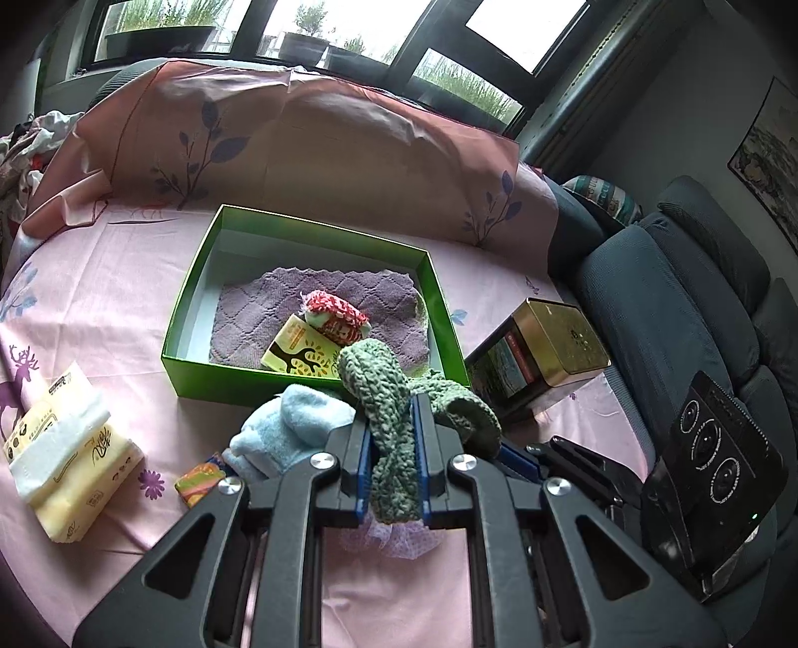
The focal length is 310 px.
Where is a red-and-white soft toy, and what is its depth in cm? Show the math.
Location: (336, 313)
Edges: (322, 334), (346, 301)
Span in the image = √((346 − 322)² + (334 − 301)²) = 41 px
Actual span ≈ 3.8 cm
Distance = focal length × actual span ÷ span in the image = 310 × 3.8 ÷ 41 = 28.7 cm
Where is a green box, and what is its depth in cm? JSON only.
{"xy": [199, 278], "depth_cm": 25.6}
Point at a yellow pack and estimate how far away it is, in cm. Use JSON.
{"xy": [299, 354], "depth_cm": 26.3}
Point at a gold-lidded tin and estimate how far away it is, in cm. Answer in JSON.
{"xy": [543, 349], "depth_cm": 27.1}
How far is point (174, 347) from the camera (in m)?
0.20
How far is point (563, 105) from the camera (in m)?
0.91
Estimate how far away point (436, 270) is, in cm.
51.5
